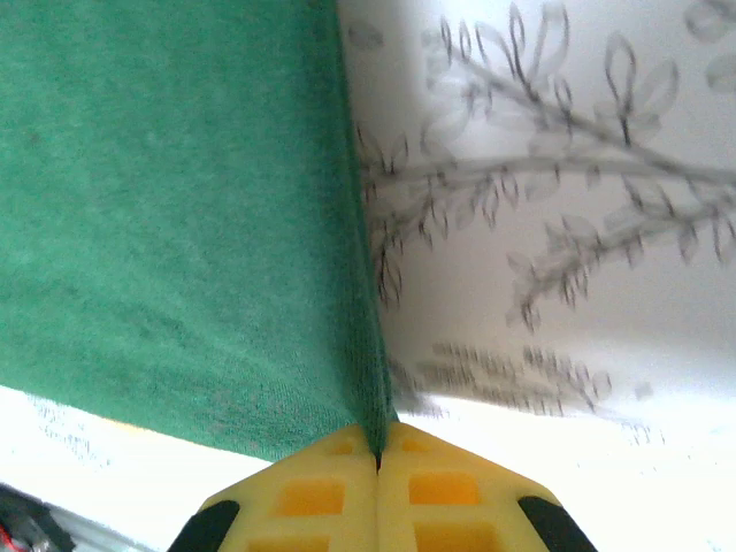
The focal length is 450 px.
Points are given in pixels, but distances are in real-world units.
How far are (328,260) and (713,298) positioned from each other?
0.065m

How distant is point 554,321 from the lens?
0.265 feet

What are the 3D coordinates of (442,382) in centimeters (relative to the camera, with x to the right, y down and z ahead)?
(1.6, 2.4, 9.9)

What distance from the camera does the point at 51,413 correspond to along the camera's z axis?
207 millimetres

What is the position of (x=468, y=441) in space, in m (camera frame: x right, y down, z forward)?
(0.023, 0.039, 0.106)

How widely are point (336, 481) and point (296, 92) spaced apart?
0.063 m

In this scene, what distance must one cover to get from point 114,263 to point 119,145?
0.035 metres

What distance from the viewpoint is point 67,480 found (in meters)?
0.254

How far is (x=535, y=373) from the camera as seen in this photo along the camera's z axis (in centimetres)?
8.8

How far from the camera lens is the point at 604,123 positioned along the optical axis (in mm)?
62

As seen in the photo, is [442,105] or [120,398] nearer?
[442,105]

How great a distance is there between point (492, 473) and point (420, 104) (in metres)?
0.059

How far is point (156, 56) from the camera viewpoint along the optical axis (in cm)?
7.8

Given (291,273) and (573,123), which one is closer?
(573,123)

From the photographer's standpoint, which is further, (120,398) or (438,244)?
(120,398)

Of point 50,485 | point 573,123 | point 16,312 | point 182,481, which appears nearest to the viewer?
point 573,123

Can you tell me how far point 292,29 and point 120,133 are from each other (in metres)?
0.046

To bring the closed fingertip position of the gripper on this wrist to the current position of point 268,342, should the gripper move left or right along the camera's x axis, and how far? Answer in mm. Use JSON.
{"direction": "left", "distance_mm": 26}

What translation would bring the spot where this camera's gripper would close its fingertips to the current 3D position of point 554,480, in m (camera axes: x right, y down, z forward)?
(0.041, 0.011, 0.008)

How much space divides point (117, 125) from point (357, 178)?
5.1cm

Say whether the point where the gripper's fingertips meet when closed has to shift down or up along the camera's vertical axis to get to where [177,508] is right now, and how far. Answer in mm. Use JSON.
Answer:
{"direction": "down", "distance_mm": 73}

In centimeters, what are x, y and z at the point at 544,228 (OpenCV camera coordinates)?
(2.8, -0.8, 7.3)

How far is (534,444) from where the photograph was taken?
9.8 centimetres

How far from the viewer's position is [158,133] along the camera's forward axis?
0.287ft

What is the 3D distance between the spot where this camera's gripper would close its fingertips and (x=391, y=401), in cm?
1.5

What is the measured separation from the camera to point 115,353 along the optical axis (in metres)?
0.141

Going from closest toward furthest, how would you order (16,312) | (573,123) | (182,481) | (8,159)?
(573,123)
(8,159)
(16,312)
(182,481)
